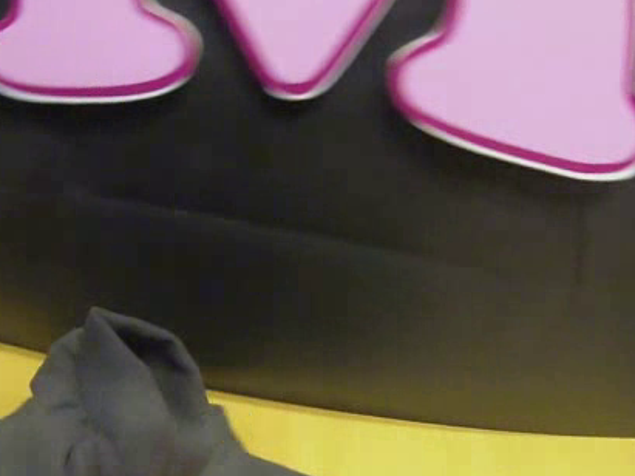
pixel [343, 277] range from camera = 12.9 in.
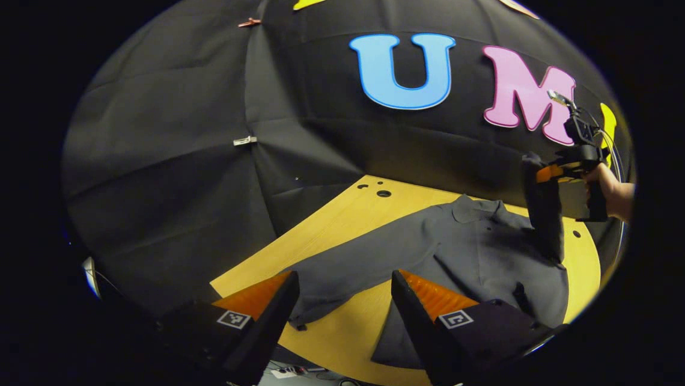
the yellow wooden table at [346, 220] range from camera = 21.4 in.
